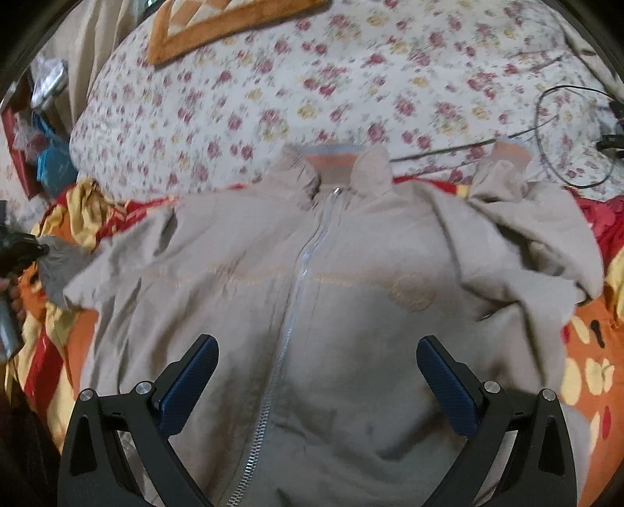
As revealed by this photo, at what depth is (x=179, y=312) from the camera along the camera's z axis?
169 mm

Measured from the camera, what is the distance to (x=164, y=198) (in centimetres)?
39.9

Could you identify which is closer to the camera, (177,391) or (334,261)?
(177,391)

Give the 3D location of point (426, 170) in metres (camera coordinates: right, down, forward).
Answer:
(0.153, -0.133, 0.290)

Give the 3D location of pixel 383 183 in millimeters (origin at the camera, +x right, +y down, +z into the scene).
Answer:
(72, -89, 242)

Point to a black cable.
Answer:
(537, 118)

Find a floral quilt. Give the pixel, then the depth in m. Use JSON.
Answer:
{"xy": [312, 86], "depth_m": 0.283}

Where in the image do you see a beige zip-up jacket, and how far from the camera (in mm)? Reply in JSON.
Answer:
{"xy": [320, 312], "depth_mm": 164}

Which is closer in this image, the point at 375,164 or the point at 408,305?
the point at 408,305

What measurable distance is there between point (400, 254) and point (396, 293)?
0.138ft

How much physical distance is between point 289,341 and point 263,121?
1.038 feet

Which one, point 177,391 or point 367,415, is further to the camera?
point 367,415

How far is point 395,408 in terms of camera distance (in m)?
0.11

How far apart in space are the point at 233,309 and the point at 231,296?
0.01 m

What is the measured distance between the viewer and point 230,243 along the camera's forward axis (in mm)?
240

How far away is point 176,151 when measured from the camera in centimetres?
35.2

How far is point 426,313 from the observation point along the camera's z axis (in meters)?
0.15

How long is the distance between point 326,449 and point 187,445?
0.08m

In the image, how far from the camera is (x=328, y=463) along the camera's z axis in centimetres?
9.1

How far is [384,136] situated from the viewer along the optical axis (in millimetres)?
282
